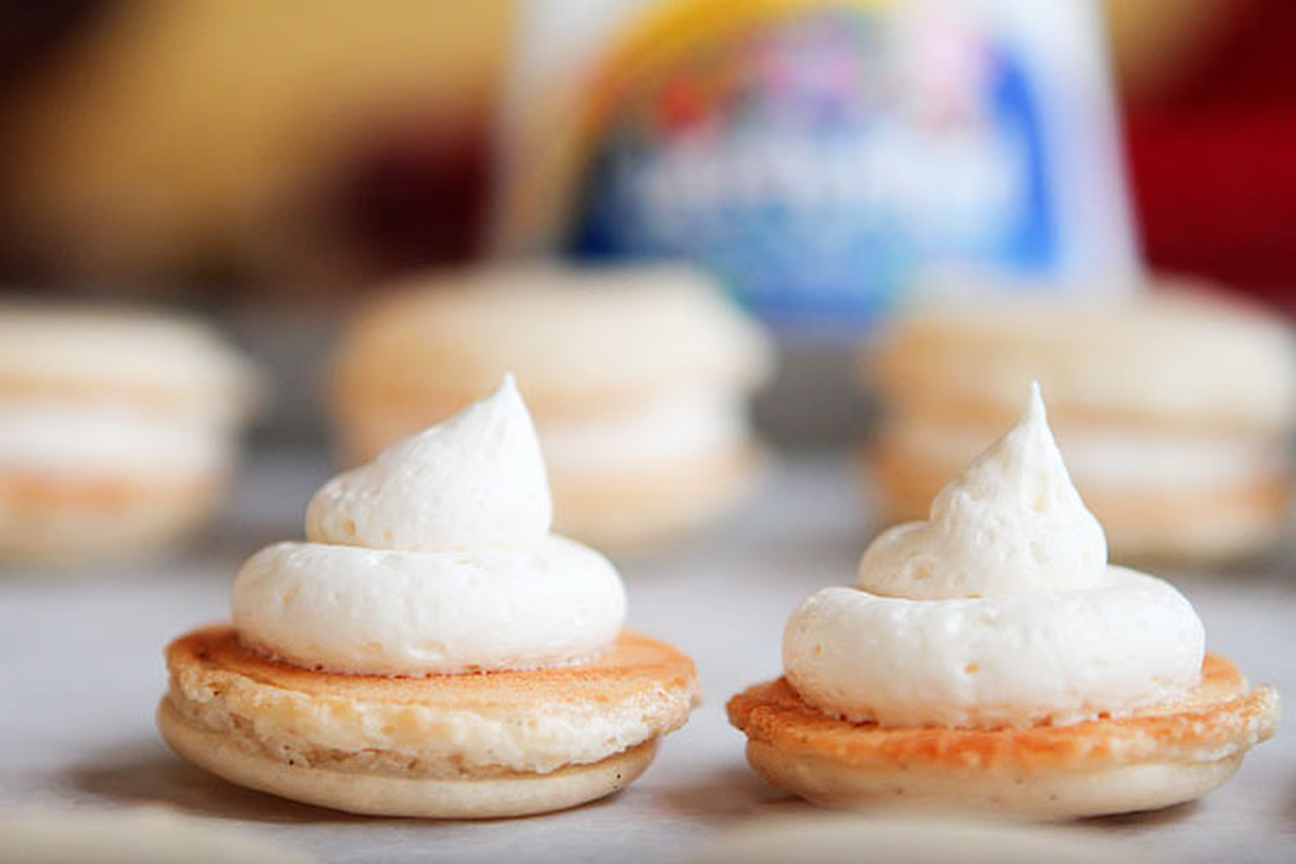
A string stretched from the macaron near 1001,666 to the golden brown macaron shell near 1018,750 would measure 6 mm.
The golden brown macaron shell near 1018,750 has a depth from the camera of 187 mm.
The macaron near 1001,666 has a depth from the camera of 190 mm.
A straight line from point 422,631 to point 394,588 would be 4 mm long.
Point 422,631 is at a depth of 198 mm.
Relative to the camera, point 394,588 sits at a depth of 199 mm.
